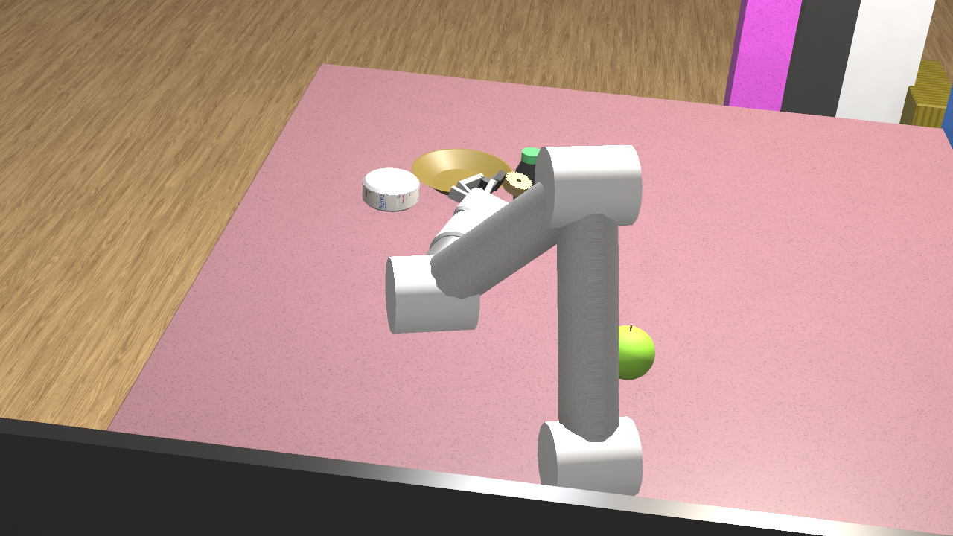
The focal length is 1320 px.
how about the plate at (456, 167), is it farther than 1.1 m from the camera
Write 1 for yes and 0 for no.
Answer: 1
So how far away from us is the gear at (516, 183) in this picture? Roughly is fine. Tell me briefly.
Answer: The depth is 1.6 m.
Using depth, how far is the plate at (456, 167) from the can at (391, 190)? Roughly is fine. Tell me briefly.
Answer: Somewhere around 0.2 m.
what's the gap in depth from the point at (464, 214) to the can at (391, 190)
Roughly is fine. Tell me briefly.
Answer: Close to 0.5 m.
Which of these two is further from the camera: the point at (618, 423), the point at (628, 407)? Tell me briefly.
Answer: Farther: the point at (628, 407)
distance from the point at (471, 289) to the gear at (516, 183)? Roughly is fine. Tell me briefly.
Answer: Somewhere around 0.3 m.
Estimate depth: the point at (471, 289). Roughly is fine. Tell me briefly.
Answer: That's 1.3 m.
